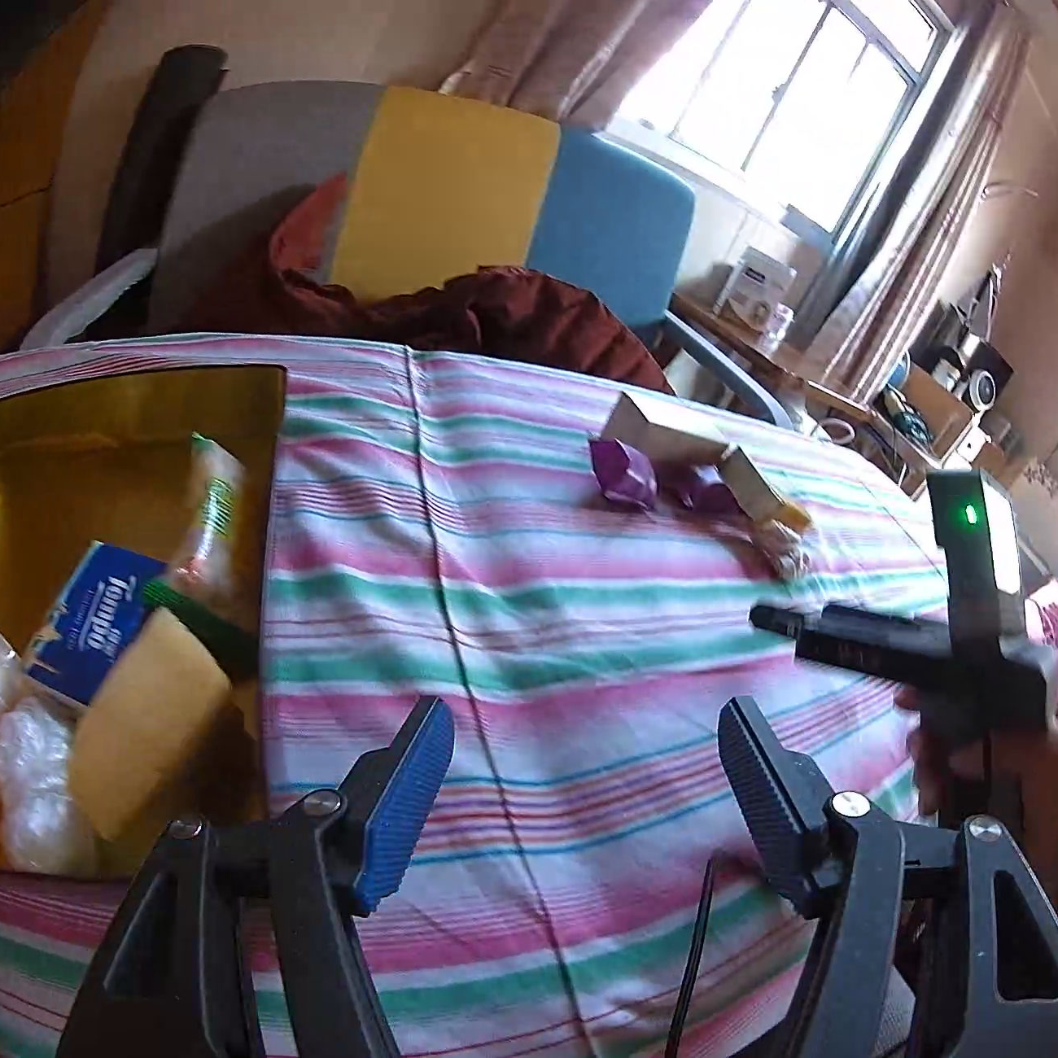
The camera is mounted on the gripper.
shallower of the yellow sponge seen at (163, 699) and the maroon blanket seen at (512, 313):
The yellow sponge.
the purple wrapper seen at (625, 475) width (real):
4.2 cm.
the maroon blanket seen at (512, 313) → the purple wrapper seen at (625, 475) length:
40.9 cm.
